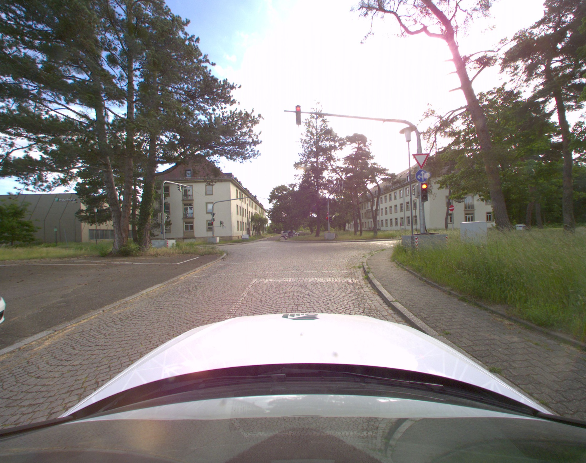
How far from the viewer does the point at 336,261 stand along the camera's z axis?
10.8 meters

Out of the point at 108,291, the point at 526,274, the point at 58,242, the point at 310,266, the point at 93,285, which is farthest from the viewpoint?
the point at 58,242

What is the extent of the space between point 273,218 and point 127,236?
120ft

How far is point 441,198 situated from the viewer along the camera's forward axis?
4449cm

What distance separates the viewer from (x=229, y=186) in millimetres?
42966

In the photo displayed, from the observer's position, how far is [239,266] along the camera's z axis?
10015 mm

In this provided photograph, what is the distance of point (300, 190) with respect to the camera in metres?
37.3

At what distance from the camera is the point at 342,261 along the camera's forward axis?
10768 millimetres

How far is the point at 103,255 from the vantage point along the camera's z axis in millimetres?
14507

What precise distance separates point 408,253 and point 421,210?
152 ft

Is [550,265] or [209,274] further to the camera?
[209,274]

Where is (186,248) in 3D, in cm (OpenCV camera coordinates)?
(-916, 151, 1814)

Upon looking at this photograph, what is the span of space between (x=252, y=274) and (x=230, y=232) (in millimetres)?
36769

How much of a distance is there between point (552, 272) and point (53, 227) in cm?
6324

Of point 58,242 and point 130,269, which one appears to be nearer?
point 130,269

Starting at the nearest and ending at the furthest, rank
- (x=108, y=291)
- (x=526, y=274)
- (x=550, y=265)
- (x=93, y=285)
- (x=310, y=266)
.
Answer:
(x=550, y=265)
(x=526, y=274)
(x=108, y=291)
(x=93, y=285)
(x=310, y=266)

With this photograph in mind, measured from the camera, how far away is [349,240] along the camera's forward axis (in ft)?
98.8

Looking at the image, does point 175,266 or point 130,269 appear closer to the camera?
point 130,269

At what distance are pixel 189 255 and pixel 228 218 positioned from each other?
95.3 ft

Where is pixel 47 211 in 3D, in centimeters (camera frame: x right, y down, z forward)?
(-4756, -362, 4179)

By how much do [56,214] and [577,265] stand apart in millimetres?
63297

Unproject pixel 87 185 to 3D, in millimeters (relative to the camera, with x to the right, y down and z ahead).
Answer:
(-11273, -2399, 11812)

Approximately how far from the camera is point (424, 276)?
6.14 metres
